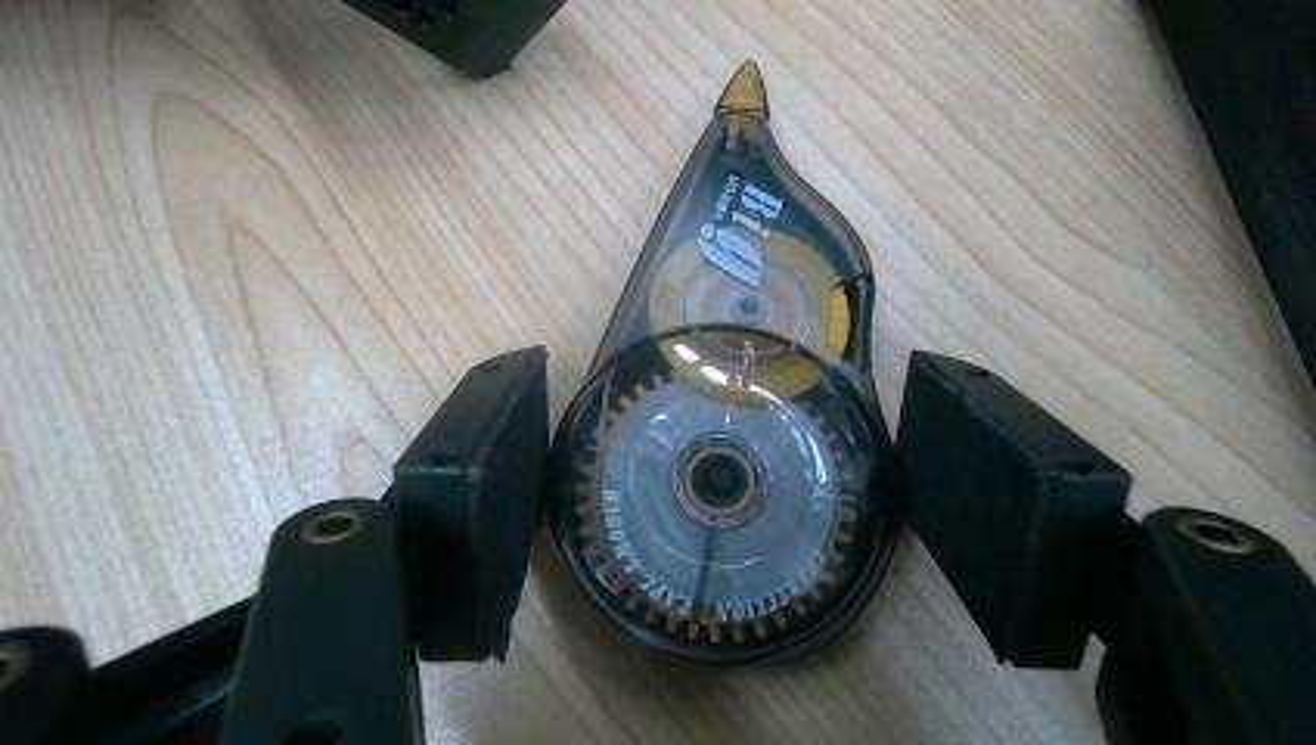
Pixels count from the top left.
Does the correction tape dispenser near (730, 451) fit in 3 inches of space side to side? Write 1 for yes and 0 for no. 1
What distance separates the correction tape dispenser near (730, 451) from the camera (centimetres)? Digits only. 8.2
